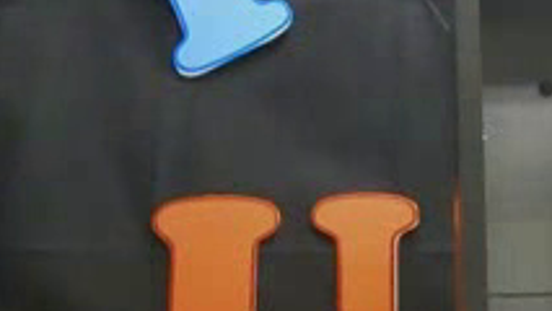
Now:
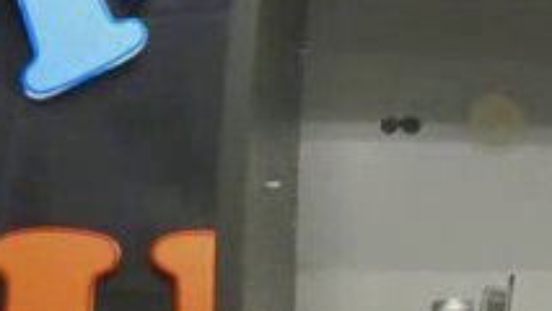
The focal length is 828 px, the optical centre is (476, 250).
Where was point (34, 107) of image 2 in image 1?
[187, 85]
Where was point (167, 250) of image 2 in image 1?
[326, 212]
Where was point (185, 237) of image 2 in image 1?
[344, 199]
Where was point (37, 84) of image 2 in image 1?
[188, 63]
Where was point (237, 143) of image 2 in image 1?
[474, 102]
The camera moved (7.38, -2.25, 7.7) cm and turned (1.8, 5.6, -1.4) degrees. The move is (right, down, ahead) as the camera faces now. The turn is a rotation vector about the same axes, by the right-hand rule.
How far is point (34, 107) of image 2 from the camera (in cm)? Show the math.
In image 1: (187, 85)
Lens distortion: too large to triangulate
Estimated depth ~ 85.2 cm
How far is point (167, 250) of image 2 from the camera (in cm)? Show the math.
In image 1: (326, 212)
Lens distortion: too large to triangulate
Estimated depth ~ 83.5 cm
